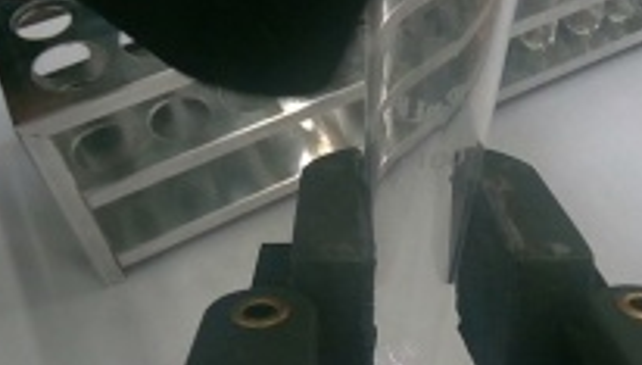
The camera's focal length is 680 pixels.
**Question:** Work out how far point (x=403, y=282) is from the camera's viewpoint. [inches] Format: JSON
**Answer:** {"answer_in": 3.7}

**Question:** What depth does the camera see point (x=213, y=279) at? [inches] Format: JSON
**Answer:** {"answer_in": 8.7}

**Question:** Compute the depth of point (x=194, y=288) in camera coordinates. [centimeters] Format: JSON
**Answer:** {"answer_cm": 22.0}

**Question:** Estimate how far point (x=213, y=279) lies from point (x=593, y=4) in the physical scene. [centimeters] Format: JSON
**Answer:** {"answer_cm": 17.6}

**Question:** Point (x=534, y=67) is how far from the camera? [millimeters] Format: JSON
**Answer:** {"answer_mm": 259}

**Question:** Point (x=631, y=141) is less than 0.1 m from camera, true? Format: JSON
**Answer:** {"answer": false}

